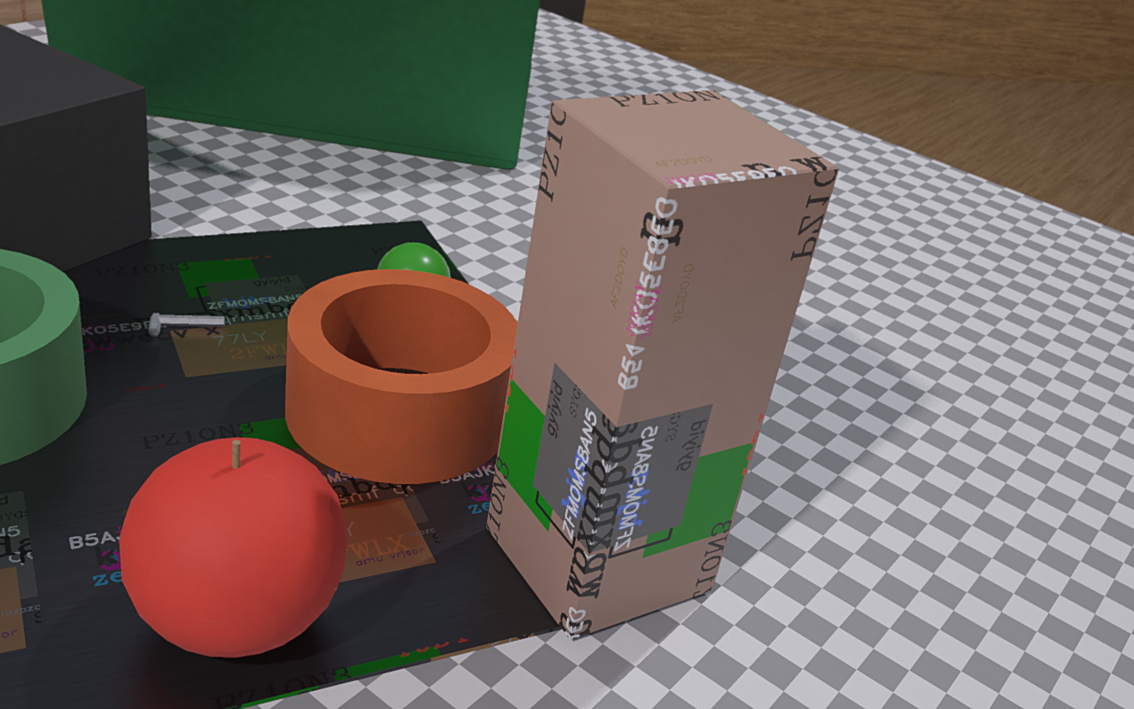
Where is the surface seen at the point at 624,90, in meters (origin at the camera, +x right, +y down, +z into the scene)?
(0.049, -0.224, 0.982)

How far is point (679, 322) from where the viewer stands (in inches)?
14.69

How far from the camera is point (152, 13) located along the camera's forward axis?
0.739 metres

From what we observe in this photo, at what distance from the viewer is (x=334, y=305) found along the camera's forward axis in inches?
20.87

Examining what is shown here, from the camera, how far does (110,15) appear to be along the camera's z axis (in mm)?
741

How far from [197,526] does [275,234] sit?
33.2 cm

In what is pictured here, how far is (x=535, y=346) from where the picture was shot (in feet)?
1.386

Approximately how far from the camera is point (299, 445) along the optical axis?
512 mm

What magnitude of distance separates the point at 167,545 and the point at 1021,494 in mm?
405

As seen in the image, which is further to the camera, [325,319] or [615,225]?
[325,319]

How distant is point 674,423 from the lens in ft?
1.313

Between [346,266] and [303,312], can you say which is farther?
[346,266]

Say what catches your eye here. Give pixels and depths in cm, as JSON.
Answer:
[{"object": "laptop", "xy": [322, 67], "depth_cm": 75.9}]

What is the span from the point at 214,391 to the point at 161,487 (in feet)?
0.527

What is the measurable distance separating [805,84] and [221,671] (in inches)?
123.81

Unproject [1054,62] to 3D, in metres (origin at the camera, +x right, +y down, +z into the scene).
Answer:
(1.560, -0.934, 3.692)

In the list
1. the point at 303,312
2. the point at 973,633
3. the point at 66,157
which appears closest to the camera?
the point at 973,633

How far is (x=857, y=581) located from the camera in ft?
1.628
